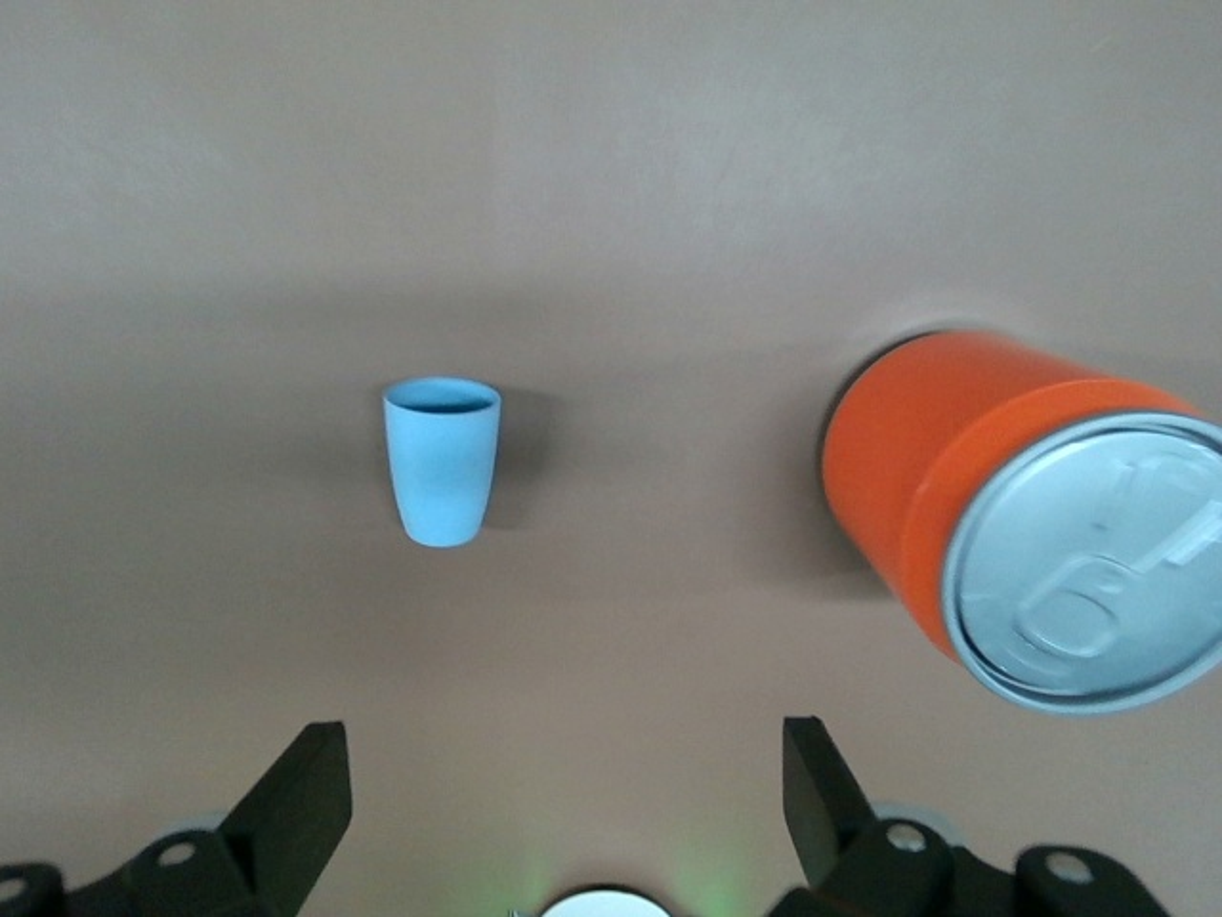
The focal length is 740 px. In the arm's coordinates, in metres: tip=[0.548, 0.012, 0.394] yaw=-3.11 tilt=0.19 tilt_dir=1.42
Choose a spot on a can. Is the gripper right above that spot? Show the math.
Can: pixel (1028, 495)
Spot straight below the gripper: (613, 383)
Offset right in the picture: about 0.204 m
Offset up in the picture: about -0.016 m
Picture right, in the arm's axes = (cos(yaw), sin(yaw)) = (cos(-3.11), sin(-3.11)) = (-1.000, -0.032)
Picture up, in the arm's axes = (-sin(yaw), cos(yaw)) = (0.032, -1.000)
Move = offset right * picture right + offset up * picture up = 0.204 * (-1.000, -0.032) + (-0.016) * (0.032, -1.000) = (-0.205, 0.009) m
New position = tip + move = (0.548, 0.012) + (-0.205, 0.009) = (0.343, 0.021) m
Distance to move = sqrt((-0.205)^2 + 0.009^2) = 0.205 m
Lined up (within 0.02 m)? 0.205 >= 0.02, so no
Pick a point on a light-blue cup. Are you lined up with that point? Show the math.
Light-blue cup: pixel (443, 421)
Spot straight below the gripper: (613, 383)
Offset right in the picture: about -0.111 m
Offset up in the picture: about -0.012 m
Picture right, in the arm's axes = (cos(yaw), sin(yaw)) = (cos(-3.11), sin(-3.11)) = (-1.000, -0.032)
Picture up, in the arm's axes = (-sin(yaw), cos(yaw)) = (0.032, -1.000)
Move = offset right * picture right + offset up * picture up = -0.111 * (-1.000, -0.032) + (-0.012) * (0.032, -1.000) = (0.111, 0.016) m
New position = tip + move = (0.548, 0.012) + (0.111, 0.016) = (0.659, 0.028) m
Distance to move = sqrt(0.111^2 + 0.016^2) = 0.112 m
Lined up (within 0.02 m)? 0.112 >= 0.02, so no
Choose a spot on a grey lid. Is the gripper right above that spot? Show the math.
Grey lid: pixel (1083, 558)
Spot straight below the gripper: (613, 383)
Offset right in the picture: about 0.236 m
Offset up in the picture: about -0.049 m
Picture right, in the arm's axes = (cos(yaw), sin(yaw)) = (cos(-3.11), sin(-3.11)) = (-1.000, -0.032)
Picture up, in the arm's axes = (-sin(yaw), cos(yaw)) = (0.032, -1.000)
Move = offset right * picture right + offset up * picture up = 0.236 * (-1.000, -0.032) + (-0.049) * (0.032, -1.000) = (-0.238, 0.041) m
New position = tip + move = (0.548, 0.012) + (-0.238, 0.041) = (0.310, 0.053) m
Distance to move = sqrt((-0.238)^2 + 0.041^2) = 0.242 m
Lined up (within 0.02 m)? 0.242 >= 0.02, so no
